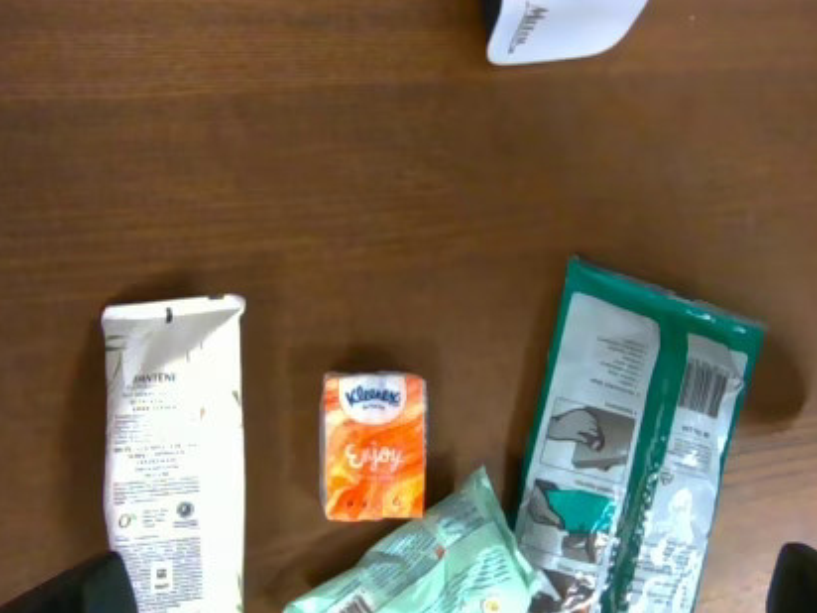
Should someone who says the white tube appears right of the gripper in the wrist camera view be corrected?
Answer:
yes
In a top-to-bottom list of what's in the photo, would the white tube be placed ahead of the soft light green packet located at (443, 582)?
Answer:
yes
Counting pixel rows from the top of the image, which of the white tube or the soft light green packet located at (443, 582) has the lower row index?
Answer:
the white tube
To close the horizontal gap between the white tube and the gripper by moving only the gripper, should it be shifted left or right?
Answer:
left
